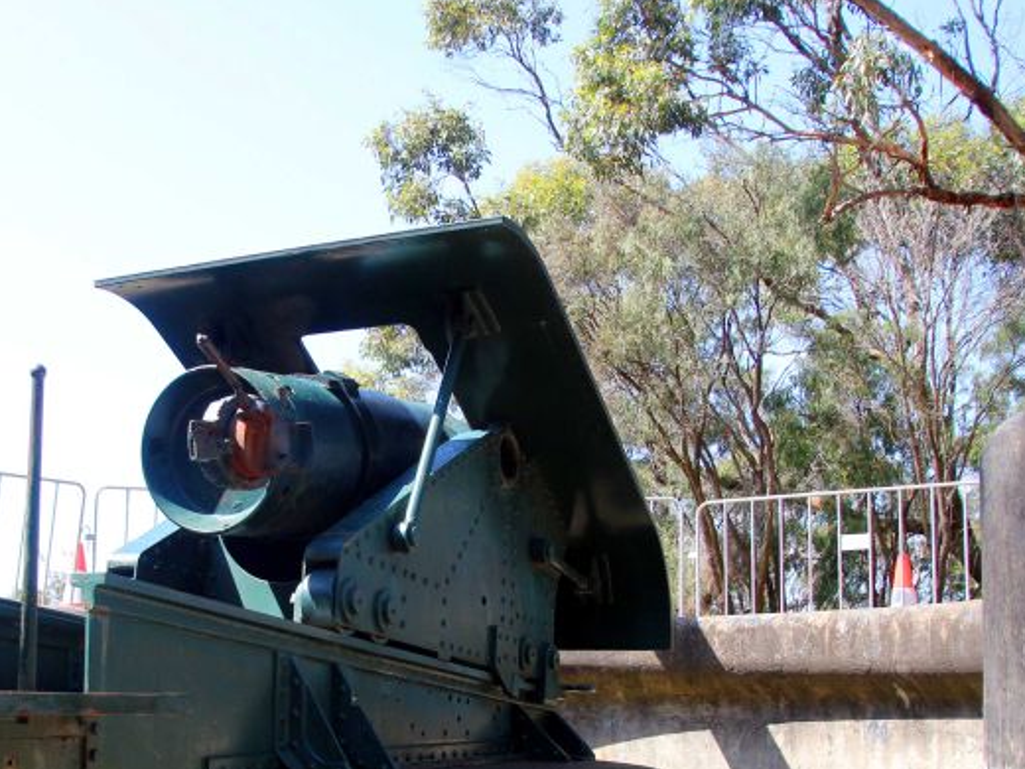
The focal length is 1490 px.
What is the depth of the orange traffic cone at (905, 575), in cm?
1073.4
